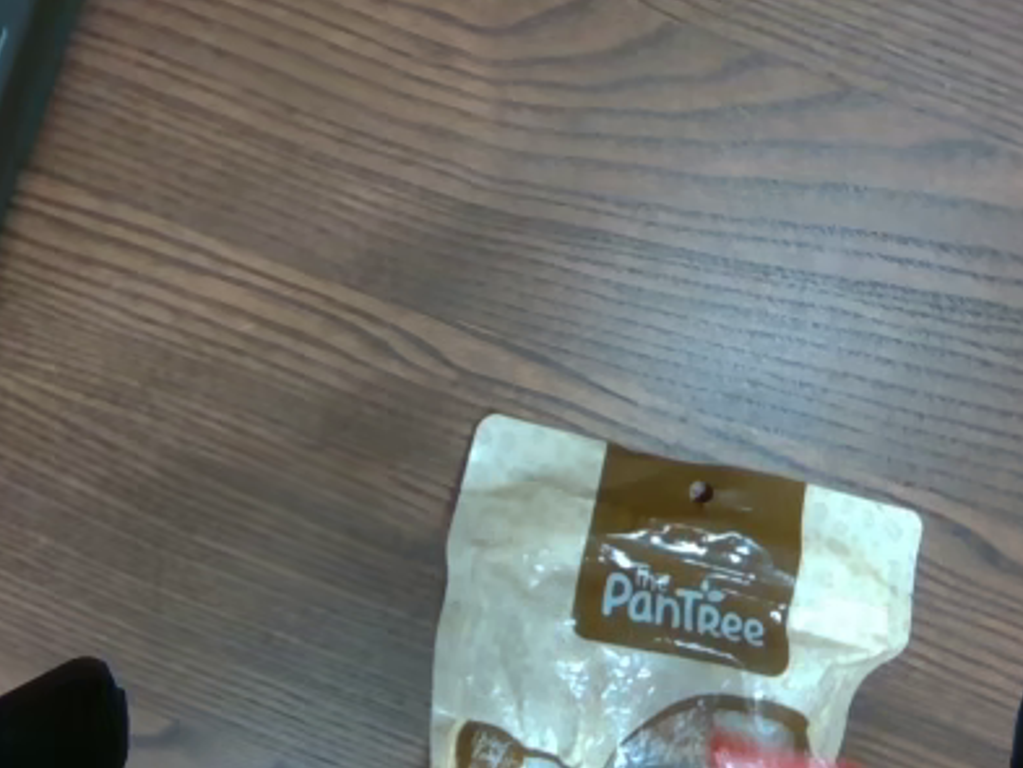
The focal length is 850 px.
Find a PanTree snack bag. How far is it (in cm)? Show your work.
Location: (678, 594)
Edge pixels: (438, 644), (847, 705)
Size in the image = √((847 - 438)² + (705 - 644)²) = 414 px
Physical size ≈ 13.9 cm
Depth = focal length × physical size / size in the image = 850 × 13.9 / 414 = 28.5 cm
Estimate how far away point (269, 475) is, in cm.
28.9
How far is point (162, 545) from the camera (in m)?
0.289
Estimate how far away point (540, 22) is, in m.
0.284
